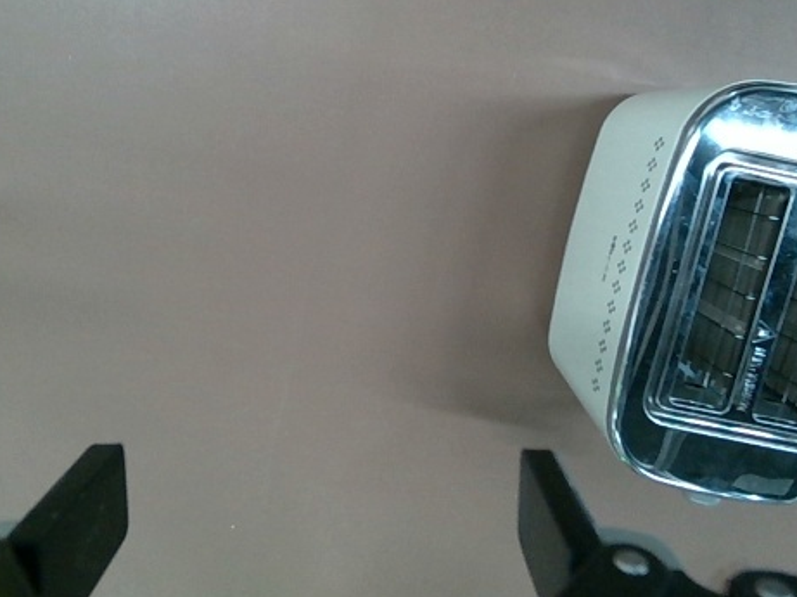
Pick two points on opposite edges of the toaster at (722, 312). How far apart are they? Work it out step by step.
True size ≈ 24.4 cm
Endpoints: (669, 483), (793, 85)
Size in the image = √((793 - 669)² + (483 - 85)²) = 417 px
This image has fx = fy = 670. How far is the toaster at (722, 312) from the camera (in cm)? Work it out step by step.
Depth = focal length · true size / size in the image = 670 · 24.4 / 417 = 39.2 cm
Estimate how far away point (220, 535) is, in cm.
60.8
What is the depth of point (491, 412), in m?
0.59
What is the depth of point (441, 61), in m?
0.55
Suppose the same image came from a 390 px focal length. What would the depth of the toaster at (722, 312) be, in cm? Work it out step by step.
Depth = focal length · true size / size in the image = 390 · 24.4 / 417 = 22.8 cm
